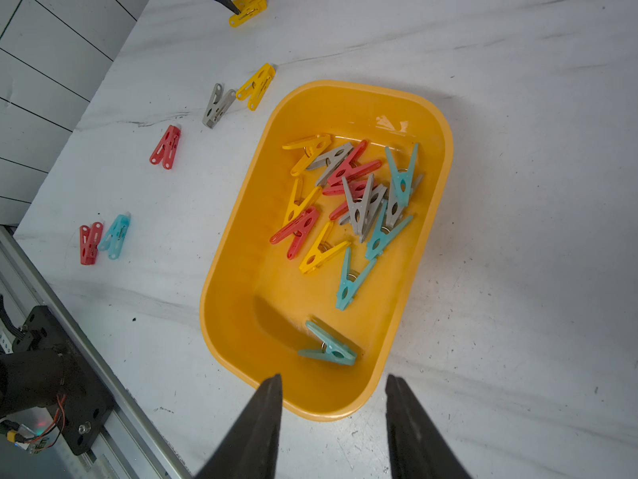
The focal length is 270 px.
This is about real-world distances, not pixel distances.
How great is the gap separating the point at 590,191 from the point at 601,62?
0.113 metres

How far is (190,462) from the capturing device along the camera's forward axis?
292 millimetres

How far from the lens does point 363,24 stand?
31.8 centimetres

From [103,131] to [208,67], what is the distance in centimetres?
20.8

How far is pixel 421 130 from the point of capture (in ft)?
0.751

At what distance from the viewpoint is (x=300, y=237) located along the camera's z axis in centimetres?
28.1

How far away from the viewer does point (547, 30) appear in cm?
24.4

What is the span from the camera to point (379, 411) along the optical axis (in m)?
0.236

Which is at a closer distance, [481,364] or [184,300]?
[481,364]

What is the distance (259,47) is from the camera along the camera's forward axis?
36.8 cm

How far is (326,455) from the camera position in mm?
245

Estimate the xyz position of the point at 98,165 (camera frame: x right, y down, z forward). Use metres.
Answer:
(-0.343, -0.109, 0.441)

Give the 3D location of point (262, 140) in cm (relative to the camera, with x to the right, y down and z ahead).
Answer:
(-5.1, -8.5, 25.2)

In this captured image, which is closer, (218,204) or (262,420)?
(262,420)

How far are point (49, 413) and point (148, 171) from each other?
12.55 inches

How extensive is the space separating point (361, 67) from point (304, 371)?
0.309m

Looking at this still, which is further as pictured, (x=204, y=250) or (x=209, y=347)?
(x=204, y=250)

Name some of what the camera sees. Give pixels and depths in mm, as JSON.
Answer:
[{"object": "yellow clip", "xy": [255, 85], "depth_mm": 346}, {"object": "red clip", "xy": [166, 147], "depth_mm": 377}, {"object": "teal-blue clip", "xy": [114, 236], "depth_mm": 380}, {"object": "dozen clothespins", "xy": [357, 195], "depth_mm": 262}, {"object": "grey clip", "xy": [217, 105], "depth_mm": 362}]
